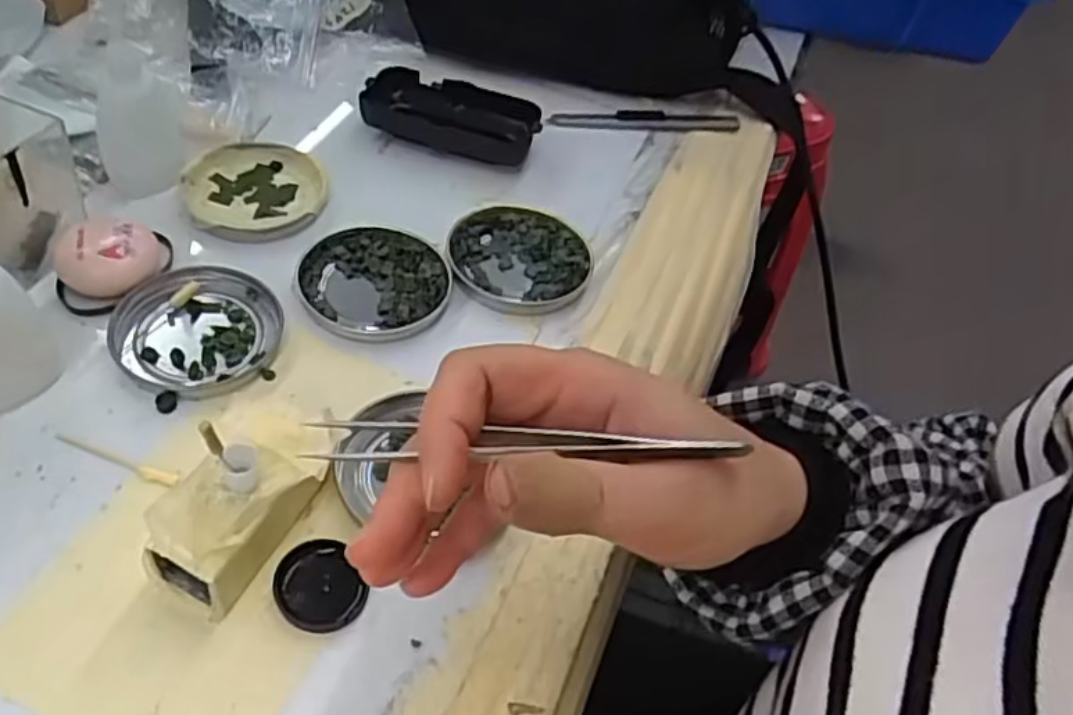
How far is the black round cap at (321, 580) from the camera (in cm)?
31.1
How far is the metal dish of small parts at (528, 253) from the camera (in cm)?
44.3
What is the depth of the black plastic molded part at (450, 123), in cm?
51.3
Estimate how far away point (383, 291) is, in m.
0.42
